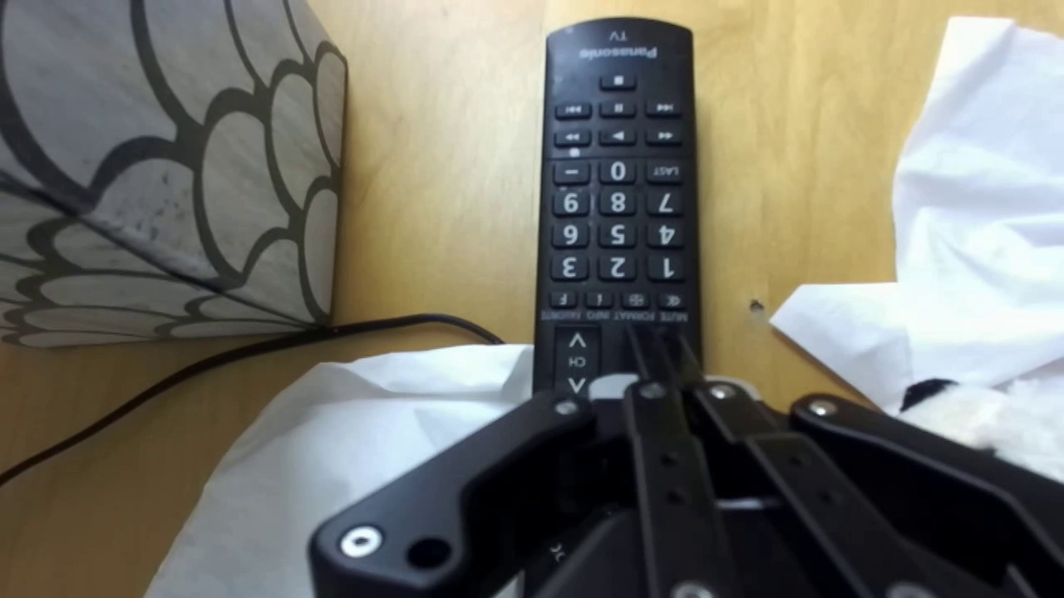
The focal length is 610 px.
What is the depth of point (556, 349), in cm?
18.4
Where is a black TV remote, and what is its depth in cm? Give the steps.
Position in the image: (618, 213)
Endpoints: (541, 207), (697, 207)
Span in the image = 697 − 541 = 156 px
True span ≈ 4.9 cm
Distance = focal length × true span / span in the image = 610 × 4.9 / 156 = 19.2 cm
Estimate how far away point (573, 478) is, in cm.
12.1
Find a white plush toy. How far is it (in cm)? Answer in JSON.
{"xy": [1007, 422], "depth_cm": 13.8}
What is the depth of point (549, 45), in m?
0.213
